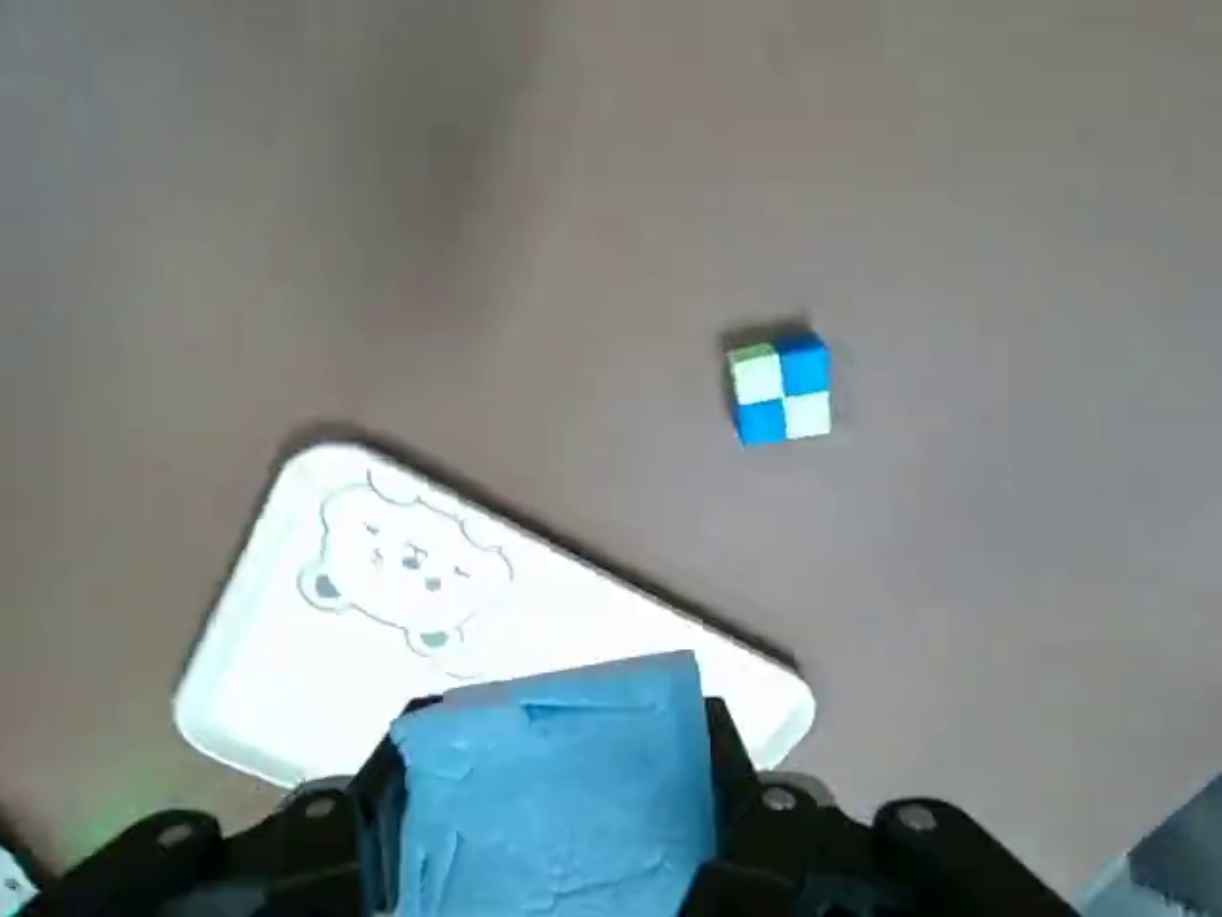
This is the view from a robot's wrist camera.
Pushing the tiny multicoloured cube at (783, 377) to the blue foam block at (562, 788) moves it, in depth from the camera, closer
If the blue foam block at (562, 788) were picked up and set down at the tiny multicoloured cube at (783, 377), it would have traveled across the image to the right.
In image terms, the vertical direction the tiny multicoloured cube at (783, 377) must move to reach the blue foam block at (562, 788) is down.
